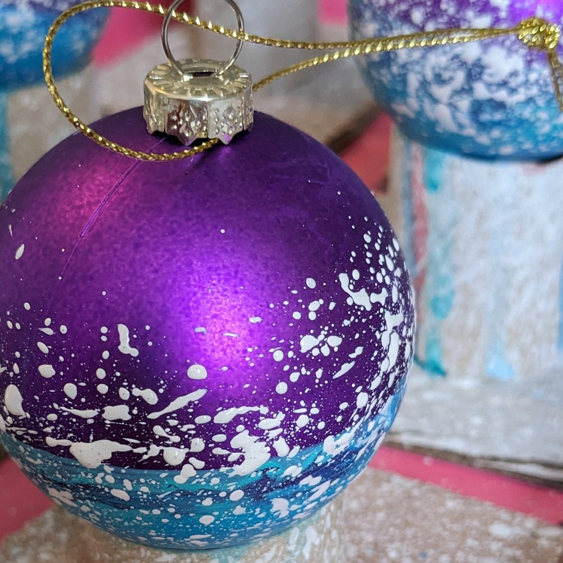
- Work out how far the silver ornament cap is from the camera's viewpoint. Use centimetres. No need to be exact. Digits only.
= 23
